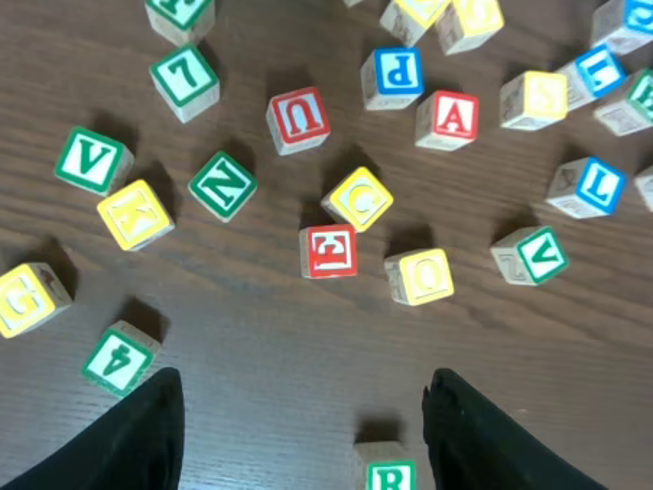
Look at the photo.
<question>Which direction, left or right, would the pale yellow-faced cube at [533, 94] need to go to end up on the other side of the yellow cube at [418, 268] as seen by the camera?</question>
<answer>left</answer>
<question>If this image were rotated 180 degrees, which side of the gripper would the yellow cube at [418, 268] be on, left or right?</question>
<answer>left</answer>
